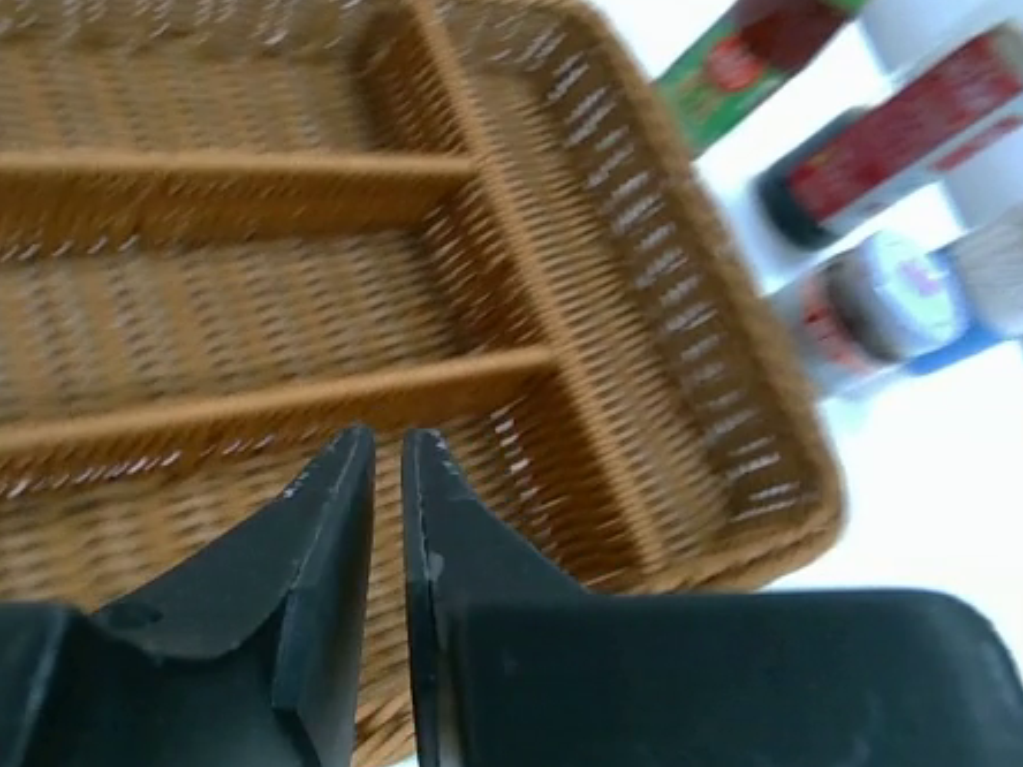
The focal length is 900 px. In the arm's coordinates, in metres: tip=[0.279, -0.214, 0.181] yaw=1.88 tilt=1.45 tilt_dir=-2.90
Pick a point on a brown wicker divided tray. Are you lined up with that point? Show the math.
Brown wicker divided tray: at (86, 210)
Where the gripper would land, going straight down: (139, 649)
Offset right in the picture ≈ -0.046 m
Offset up in the picture ≈ 0.125 m
Picture right, in the arm's axes = (cos(yaw), sin(yaw)) = (cos(1.88), sin(1.88)) = (-0.304, 0.953)
Picture up, in the arm's axes = (-sin(yaw), cos(yaw)) = (-0.953, -0.304)
Move = offset right × picture right + offset up × picture up = -0.046 × (-0.304, 0.953) + 0.125 × (-0.953, -0.304) = (-0.105, -0.082) m
Target = tip + move = (0.279, -0.214) + (-0.105, -0.082) = (0.174, -0.296) m
Distance to move = √((-0.105)² + (-0.082)²) = 0.133 m
Lined up (within 0.02 m)? 0.133 ≥ 0.02, so no
